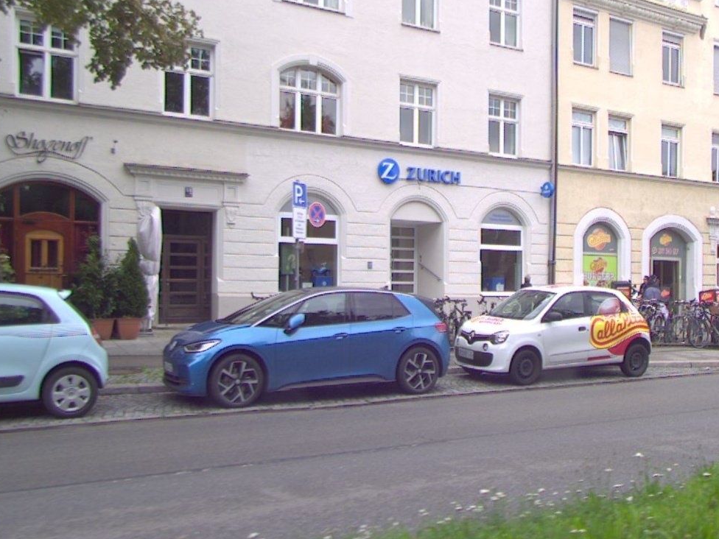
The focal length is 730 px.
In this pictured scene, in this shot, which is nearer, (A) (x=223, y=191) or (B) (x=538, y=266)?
(A) (x=223, y=191)

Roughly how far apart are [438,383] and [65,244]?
36.1ft

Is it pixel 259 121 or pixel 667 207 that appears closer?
pixel 259 121

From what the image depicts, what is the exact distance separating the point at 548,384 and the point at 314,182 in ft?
36.9

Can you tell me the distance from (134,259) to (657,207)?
63.8 ft

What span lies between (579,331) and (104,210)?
12.0 meters

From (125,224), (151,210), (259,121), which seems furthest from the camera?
(259,121)

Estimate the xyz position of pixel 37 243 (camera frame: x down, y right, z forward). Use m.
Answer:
(-0.59, -7.62, 17.86)

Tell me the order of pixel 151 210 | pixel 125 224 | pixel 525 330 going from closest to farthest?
pixel 525 330 < pixel 151 210 < pixel 125 224

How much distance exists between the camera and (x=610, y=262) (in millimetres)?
26222

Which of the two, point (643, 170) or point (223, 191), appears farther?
point (643, 170)

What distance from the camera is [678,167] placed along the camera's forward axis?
27.7 metres

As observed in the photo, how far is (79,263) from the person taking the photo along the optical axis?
16.0 metres

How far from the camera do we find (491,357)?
11.6 metres

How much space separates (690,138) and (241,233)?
18653 mm

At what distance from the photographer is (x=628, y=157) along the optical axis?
26.5 m

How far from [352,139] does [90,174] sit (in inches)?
283

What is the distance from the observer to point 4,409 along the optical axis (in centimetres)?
919

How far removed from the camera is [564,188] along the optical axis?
25.0 m

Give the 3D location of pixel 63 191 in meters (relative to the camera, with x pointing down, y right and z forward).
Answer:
(-1.97, -7.69, 19.57)

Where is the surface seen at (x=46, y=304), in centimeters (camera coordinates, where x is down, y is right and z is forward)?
(40, -370, 890)

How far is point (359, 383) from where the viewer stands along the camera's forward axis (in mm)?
11335

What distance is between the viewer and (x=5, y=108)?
57.1 feet
